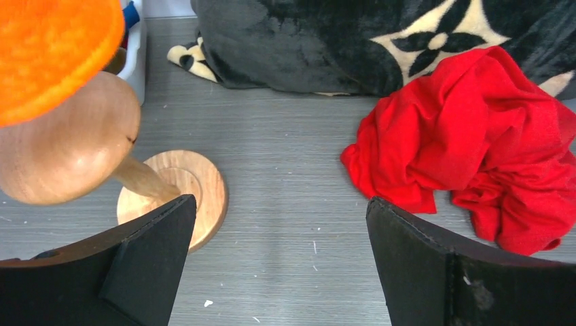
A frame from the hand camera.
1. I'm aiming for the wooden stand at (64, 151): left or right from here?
Left.
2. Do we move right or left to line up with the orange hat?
Left.
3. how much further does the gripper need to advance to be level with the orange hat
Approx. 2.7 inches.
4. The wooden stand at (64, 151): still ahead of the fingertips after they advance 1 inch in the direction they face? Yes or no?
Yes.
